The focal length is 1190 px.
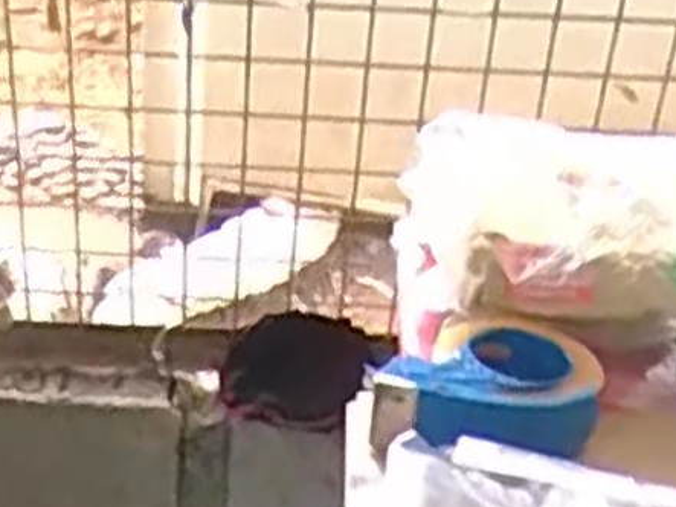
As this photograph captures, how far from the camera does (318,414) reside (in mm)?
1227

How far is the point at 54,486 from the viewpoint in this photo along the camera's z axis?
1.237m

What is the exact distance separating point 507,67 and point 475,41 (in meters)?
0.037

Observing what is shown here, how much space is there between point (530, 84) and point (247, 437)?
455 mm

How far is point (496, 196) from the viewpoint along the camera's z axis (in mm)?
1035

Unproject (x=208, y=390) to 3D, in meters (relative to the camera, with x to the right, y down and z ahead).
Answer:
(-0.136, 0.144, 1.238)

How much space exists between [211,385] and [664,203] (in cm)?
49.3

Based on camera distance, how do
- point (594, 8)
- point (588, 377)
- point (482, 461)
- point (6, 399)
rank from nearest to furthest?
point (482, 461) → point (588, 377) → point (594, 8) → point (6, 399)

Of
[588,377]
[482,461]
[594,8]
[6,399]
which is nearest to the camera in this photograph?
[482,461]

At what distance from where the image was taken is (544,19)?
1.083 m

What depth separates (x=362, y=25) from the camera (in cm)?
107.7

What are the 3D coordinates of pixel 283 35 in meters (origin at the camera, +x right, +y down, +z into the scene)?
(-0.050, -0.198, 1.085)

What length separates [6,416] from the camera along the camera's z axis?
1.200 metres

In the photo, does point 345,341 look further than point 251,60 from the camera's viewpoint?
Yes

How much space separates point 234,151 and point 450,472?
50.1cm

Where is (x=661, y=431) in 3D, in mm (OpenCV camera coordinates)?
(238, 132, 896)

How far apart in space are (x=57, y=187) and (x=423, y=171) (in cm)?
197.2

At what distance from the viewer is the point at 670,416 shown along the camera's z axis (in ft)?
2.965

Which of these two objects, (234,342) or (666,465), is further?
(234,342)

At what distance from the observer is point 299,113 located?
113.3cm

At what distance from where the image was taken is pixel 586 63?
3.614 ft

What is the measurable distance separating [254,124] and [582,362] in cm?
41.2

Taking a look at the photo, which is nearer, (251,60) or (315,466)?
(251,60)
